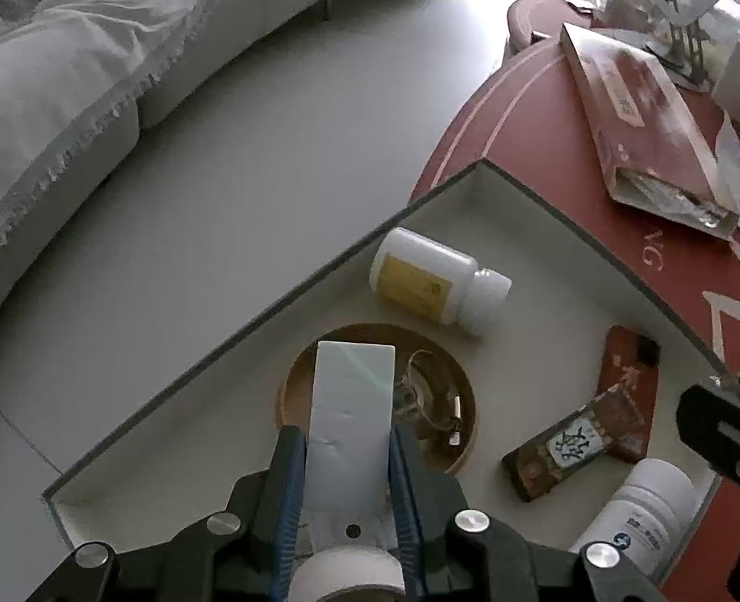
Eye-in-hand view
What depth would a depth sensor at the camera report for the pale flat rectangular card at pixel (351, 405)? Answer in m. A rough figure will do.
Answer:
0.12 m.
Guess how far the point at (679, 168) is from the lens. Answer in m. A rough figure will do.
Answer:
0.27 m.
In terms of depth, which comes first from the camera: the point at (499, 395) or the round wooden dish at pixel (444, 413)?
Answer:
The round wooden dish at pixel (444, 413).
How far away does the point at (287, 525) sit from the point where this was shot? Answer in m. A rough figure will do.
Answer:
0.08 m.
In three-dimensional space, how far apart are the point at (230, 231) and the round wooden dish at pixel (444, 413)? Answer in m. A rough figure will do.
Answer:
0.75 m.
